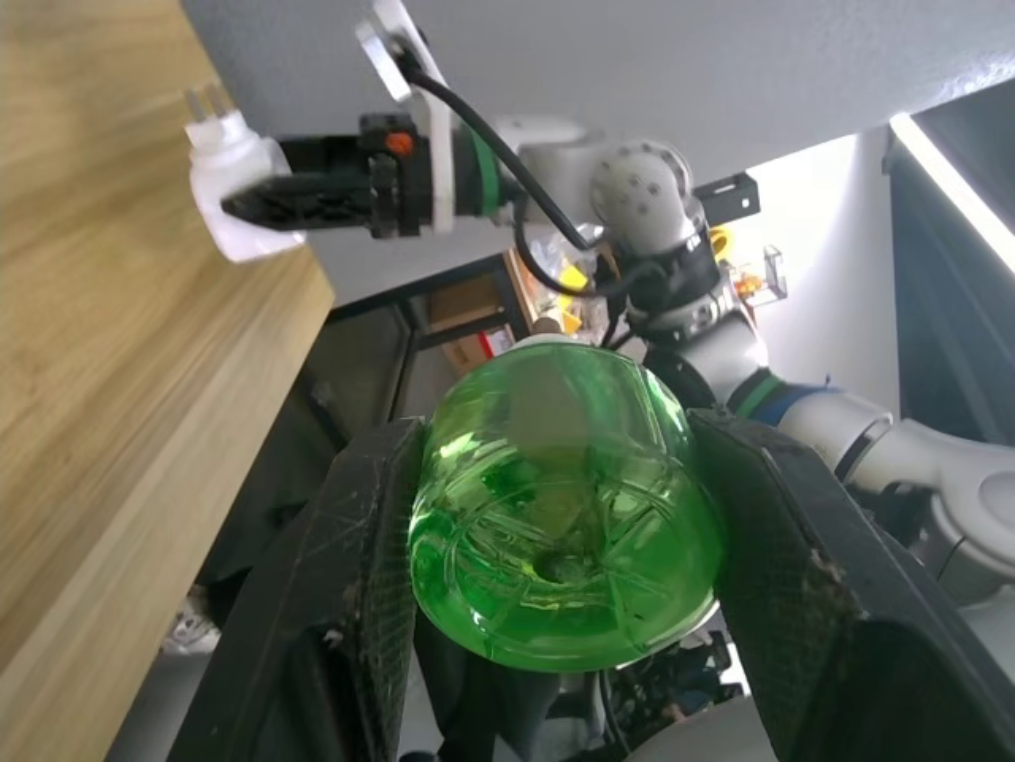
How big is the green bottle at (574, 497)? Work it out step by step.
Physical size ≈ 4.9 cm
Opposite edges: (543, 670), (601, 350)
Size in pixels = sqrt((601 - 543)^2 + (670 - 350)^2) = 325 px
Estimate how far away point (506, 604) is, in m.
0.090
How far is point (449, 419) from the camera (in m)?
0.094
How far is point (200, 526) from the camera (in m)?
0.305
